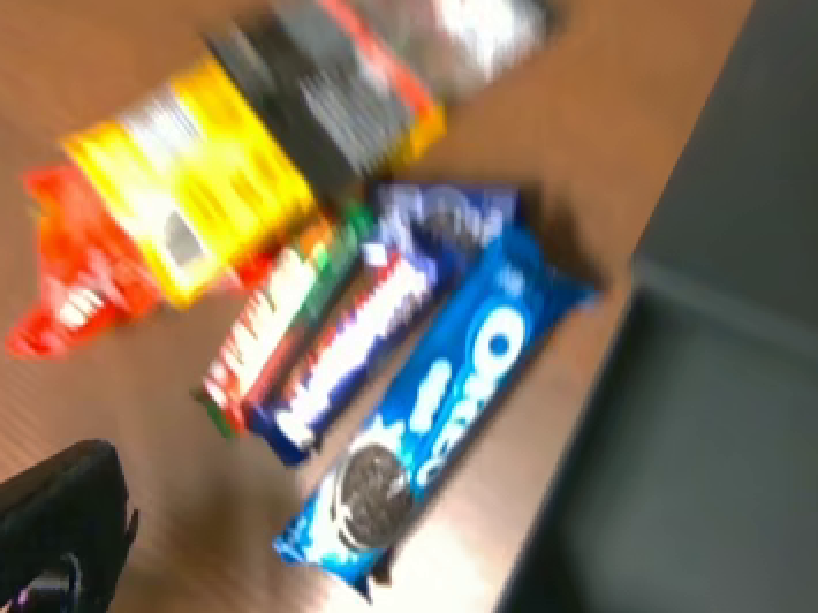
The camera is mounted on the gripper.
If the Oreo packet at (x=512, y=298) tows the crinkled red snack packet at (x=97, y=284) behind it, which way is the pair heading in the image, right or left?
right
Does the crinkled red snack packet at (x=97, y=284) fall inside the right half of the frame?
no
